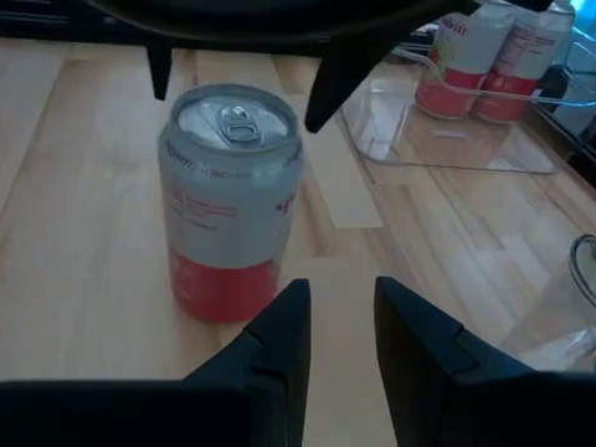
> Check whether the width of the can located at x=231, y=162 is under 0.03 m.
No.
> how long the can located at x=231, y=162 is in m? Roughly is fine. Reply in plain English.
Around 0.13 m long.
